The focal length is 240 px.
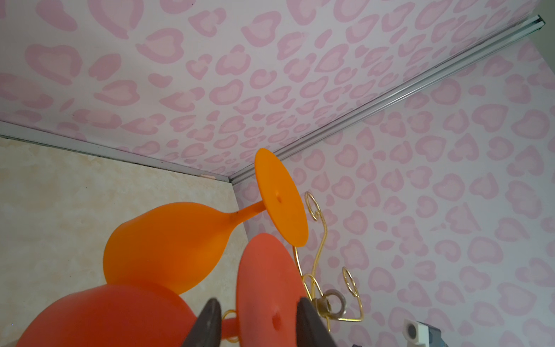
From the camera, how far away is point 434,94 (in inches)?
29.24

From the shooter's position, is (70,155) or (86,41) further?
(70,155)

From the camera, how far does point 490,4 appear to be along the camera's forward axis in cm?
57.2

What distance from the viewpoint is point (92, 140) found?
0.43 m

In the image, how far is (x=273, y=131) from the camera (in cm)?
70.3

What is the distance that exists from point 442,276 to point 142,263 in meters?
0.78

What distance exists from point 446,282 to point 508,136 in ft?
1.30

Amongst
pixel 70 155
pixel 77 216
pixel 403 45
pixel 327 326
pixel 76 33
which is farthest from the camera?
pixel 403 45

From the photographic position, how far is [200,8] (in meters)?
0.31

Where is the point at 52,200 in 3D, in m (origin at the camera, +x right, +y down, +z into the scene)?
(-0.335, 0.037, 0.323)

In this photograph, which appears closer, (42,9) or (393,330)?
(42,9)

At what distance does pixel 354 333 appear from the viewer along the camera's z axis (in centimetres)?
74.1

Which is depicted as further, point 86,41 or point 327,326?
point 327,326

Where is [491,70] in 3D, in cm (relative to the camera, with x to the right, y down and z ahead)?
(57.8, -26.1, 70.5)

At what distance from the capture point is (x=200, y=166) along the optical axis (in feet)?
2.36

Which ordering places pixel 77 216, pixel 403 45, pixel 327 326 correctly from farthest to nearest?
pixel 403 45, pixel 327 326, pixel 77 216

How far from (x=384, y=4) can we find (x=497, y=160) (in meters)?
0.52

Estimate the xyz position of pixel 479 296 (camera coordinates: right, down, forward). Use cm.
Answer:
(52.0, 29.9, 66.1)

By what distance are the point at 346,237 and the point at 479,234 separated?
0.33 metres

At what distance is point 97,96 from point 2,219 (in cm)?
19.8

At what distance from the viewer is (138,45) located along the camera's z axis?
1.021ft

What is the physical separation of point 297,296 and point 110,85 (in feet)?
1.28

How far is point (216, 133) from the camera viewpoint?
590 mm
